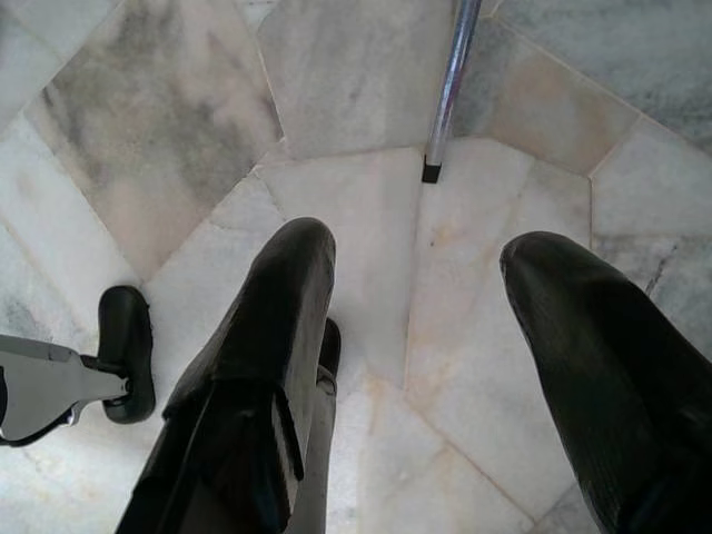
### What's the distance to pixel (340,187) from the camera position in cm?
64.3 centimetres

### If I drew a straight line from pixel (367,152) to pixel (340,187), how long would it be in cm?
6.2 centimetres

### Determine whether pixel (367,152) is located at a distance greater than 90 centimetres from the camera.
no

